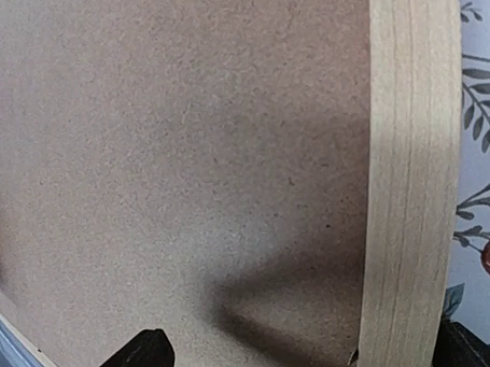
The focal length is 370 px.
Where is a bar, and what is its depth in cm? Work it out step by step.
Location: (406, 143)
Opposite edges: (369, 163), (458, 166)
Apparent span = √((458 - 369)² + (166 - 163)²) = 89 px
Real span ≈ 1.9 cm
Depth = focal length · real span / apparent span = 370 · 1.9 / 89 = 7.9 cm
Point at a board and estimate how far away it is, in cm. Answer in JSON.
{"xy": [164, 122], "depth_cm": 11.3}
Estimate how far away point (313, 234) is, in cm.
9.6
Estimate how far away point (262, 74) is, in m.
0.10
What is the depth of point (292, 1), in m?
0.09
